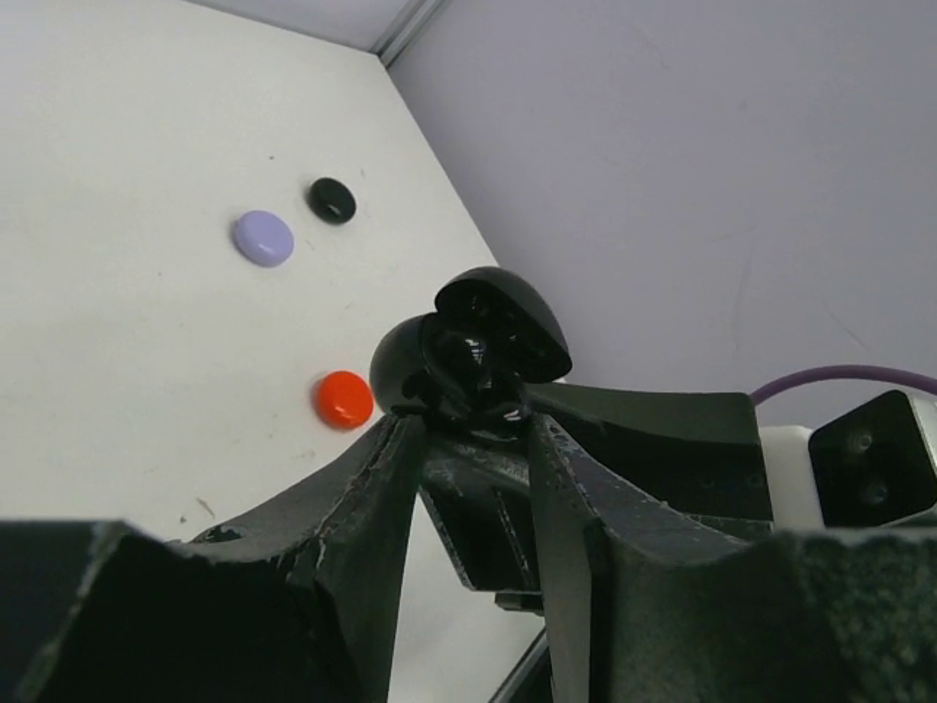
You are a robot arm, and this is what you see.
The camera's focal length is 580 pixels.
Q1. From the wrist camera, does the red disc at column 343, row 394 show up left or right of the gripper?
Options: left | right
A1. left

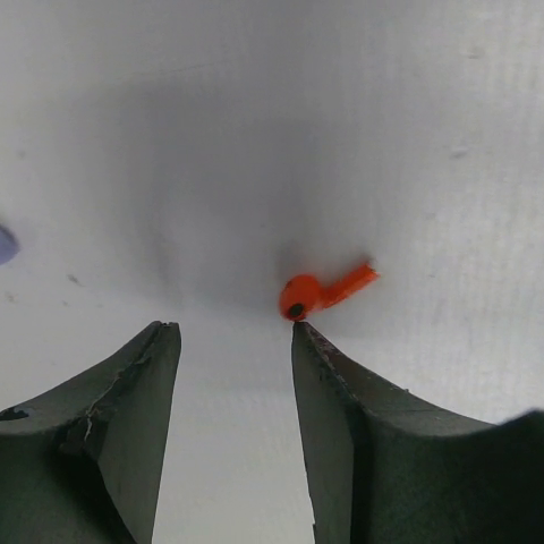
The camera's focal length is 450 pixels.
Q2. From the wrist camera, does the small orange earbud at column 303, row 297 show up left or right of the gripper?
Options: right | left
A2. right

